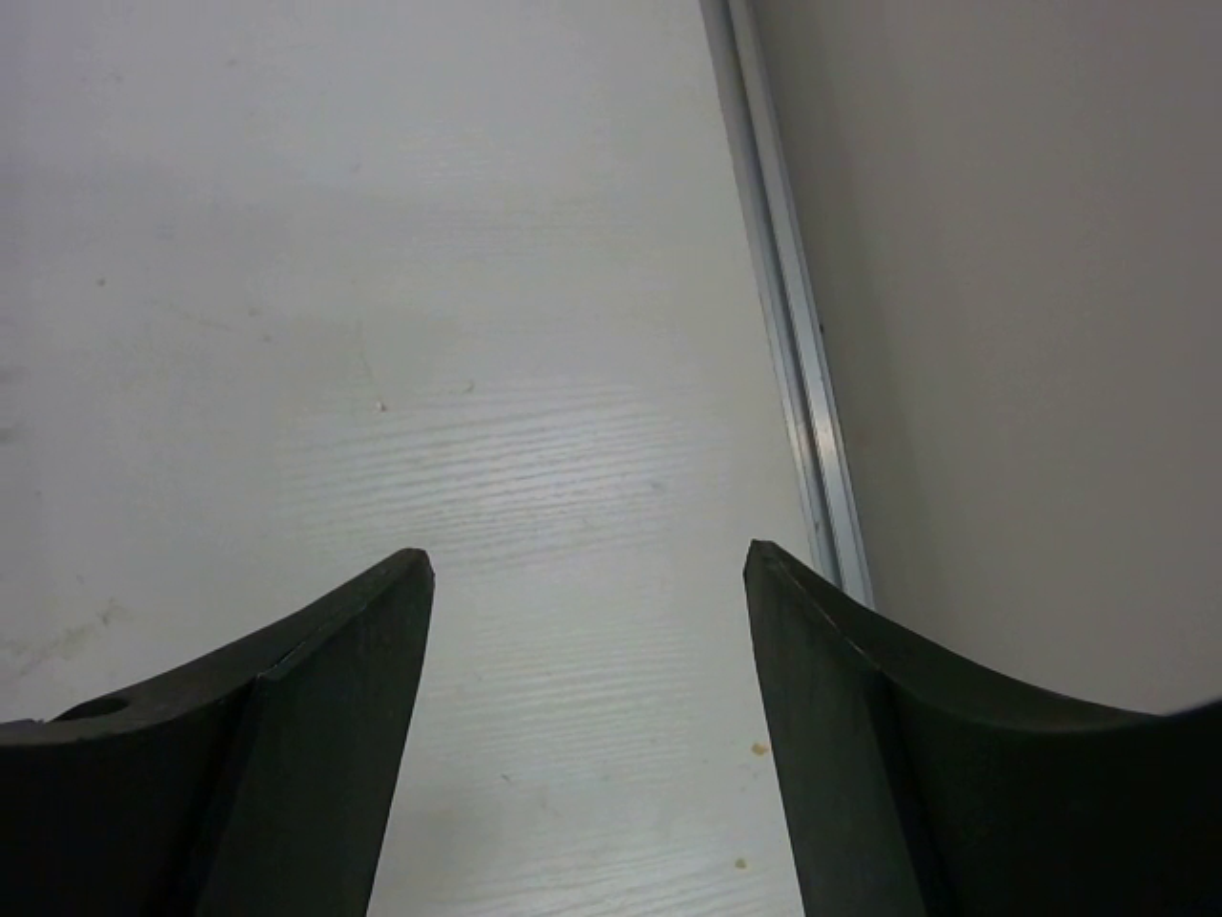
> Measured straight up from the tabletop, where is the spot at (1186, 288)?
Its height is 14.0 cm.
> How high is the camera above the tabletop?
The camera is at 31.6 cm.
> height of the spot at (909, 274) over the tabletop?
Its height is 2.4 cm.
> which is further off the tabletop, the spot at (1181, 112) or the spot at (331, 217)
The spot at (1181, 112) is higher.
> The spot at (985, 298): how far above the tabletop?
It's 6.3 cm up.
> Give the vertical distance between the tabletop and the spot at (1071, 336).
It's 9.6 cm up.
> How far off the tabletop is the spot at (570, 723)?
Its height is 0.0 cm.
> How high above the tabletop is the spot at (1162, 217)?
It's 14.0 cm up.
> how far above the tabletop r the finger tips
The drop is 16.8 cm.
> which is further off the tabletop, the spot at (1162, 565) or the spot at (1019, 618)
It's the spot at (1162, 565).
